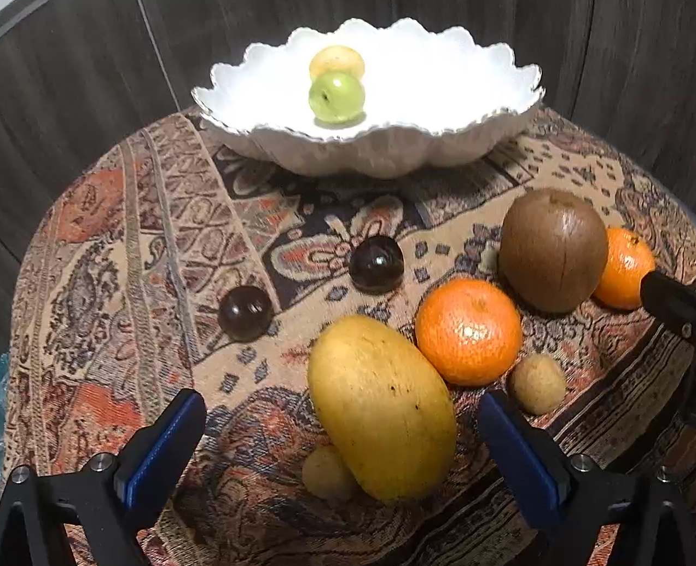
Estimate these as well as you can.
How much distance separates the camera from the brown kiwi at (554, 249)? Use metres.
roughly 0.122m
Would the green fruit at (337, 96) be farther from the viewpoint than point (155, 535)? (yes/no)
yes
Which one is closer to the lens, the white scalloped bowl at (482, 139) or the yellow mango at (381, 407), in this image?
the yellow mango
